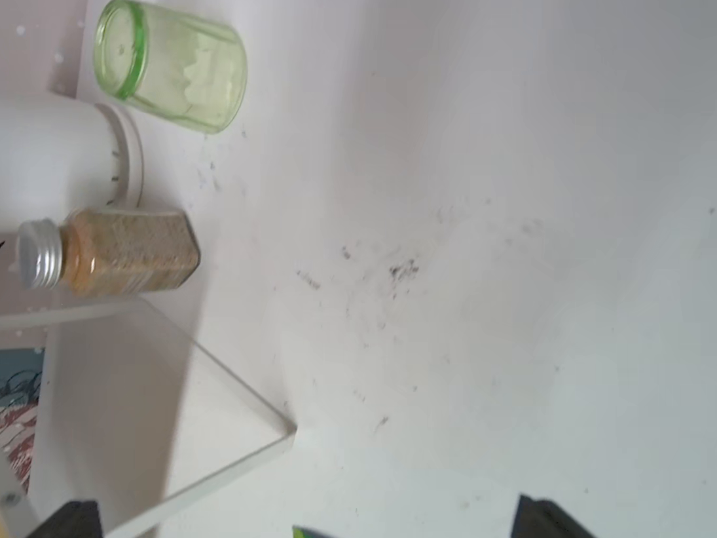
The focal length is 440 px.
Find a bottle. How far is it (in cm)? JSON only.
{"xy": [123, 252], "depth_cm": 30.4}
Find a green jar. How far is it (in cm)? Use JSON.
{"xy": [169, 63], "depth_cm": 27.4}
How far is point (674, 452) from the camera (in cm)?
17.0
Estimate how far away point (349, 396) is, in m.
0.267
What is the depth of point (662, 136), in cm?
16.9
